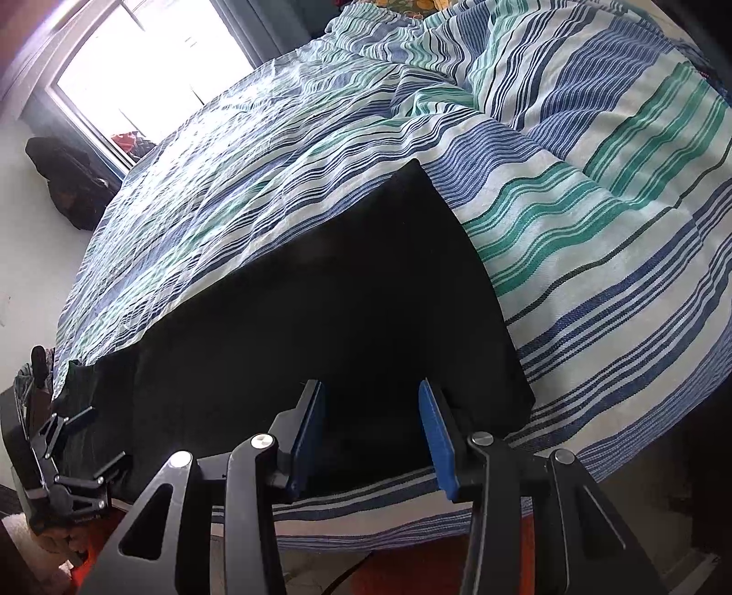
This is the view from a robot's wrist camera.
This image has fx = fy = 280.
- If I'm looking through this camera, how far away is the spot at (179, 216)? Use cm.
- 36 centimetres
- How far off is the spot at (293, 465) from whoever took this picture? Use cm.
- 7 centimetres
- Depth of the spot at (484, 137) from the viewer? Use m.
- 0.14 metres
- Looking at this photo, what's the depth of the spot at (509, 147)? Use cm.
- 13 centimetres
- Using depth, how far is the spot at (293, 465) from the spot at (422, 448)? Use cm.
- 6 centimetres
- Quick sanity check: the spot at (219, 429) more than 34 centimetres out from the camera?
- nope
